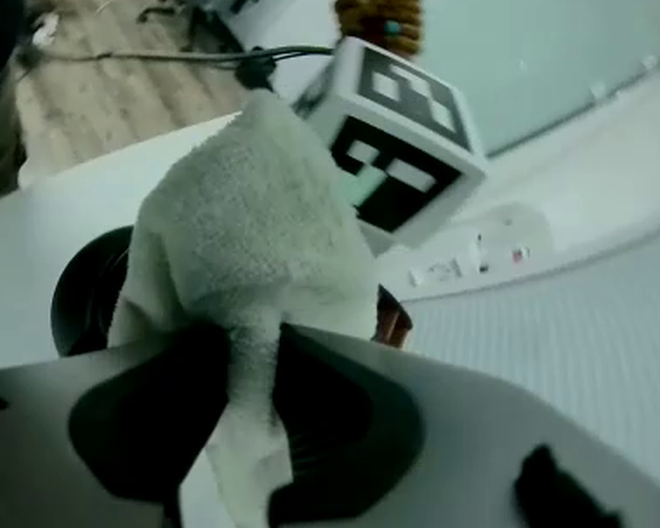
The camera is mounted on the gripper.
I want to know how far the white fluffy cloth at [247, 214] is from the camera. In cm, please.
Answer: about 8.1 cm
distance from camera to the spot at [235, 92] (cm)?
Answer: about 151.5 cm
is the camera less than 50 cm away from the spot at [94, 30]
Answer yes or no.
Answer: no
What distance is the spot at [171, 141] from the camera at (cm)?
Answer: about 31.8 cm
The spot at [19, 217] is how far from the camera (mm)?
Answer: about 151 mm
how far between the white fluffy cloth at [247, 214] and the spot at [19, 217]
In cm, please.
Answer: about 30.2 cm
